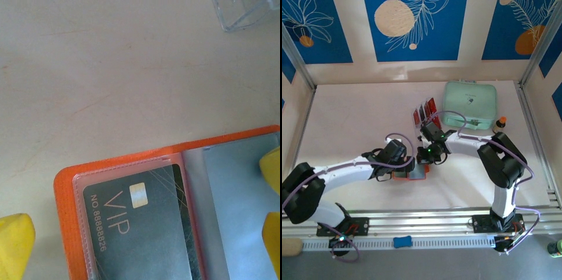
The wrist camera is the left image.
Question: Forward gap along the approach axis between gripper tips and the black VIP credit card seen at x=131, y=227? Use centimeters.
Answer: 0.8 cm.

